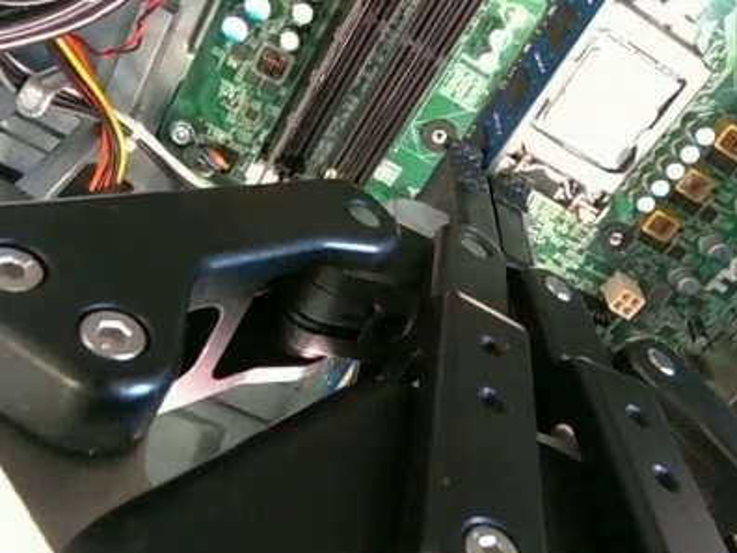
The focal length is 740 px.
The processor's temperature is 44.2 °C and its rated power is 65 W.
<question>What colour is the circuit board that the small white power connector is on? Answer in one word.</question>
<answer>Green</answer>
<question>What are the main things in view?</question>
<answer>Black gripper, motherboard, memory modules, processor, coloured wires</answer>
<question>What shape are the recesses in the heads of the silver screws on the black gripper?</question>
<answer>Hexagonal</answer>
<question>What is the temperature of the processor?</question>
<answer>The processor's temperature is 44.2 °C.</answer>
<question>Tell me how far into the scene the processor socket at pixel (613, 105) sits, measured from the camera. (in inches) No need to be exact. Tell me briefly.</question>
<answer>The camera is 9 in from the processor socket at pixel (613, 105).</answer>
